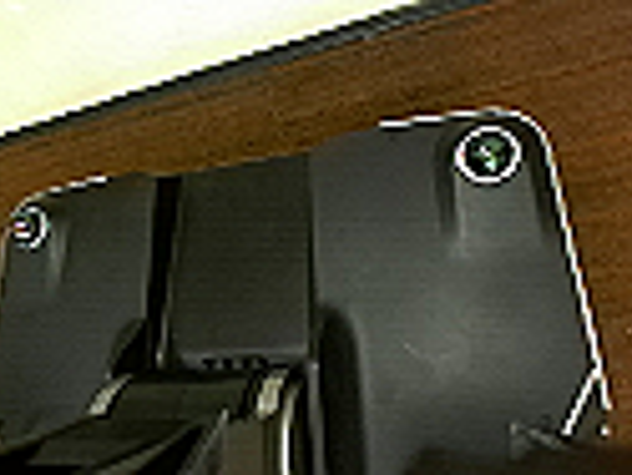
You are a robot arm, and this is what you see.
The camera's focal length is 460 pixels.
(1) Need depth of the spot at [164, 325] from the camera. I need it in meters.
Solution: Roughly 0.501 meters.
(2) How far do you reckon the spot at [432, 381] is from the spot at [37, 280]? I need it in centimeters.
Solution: It's about 46.8 centimeters.
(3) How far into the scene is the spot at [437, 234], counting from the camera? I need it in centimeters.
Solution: About 42.4 centimeters.
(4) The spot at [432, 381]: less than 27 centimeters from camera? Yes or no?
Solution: no
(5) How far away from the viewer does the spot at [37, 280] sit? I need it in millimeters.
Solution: 547 millimeters, roughly.
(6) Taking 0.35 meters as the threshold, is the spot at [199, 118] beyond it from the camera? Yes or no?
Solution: yes
